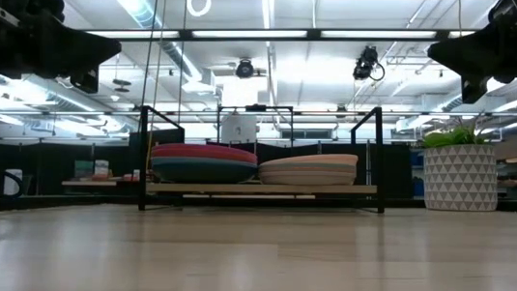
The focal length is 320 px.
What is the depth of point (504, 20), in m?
0.41
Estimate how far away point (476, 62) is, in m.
0.38
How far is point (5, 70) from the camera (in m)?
0.37
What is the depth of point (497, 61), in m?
0.36
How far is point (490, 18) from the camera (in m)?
0.43
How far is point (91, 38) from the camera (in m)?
0.37
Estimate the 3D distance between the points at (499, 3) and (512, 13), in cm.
2.9
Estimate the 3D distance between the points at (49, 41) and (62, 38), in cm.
1.6
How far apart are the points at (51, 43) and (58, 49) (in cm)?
1.0
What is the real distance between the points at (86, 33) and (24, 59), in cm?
7.2
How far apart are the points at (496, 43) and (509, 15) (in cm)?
7.0
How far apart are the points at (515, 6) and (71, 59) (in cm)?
53.4
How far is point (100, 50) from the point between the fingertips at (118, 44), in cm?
2.3
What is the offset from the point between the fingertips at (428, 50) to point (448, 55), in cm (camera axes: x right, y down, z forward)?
1.8, 1.1, -1.5
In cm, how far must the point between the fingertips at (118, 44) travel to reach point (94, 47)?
2.7
